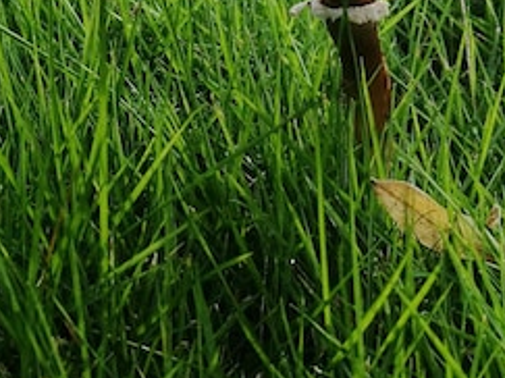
the dry leaf at (424, 214) distance from viewpoint ... 36 centimetres
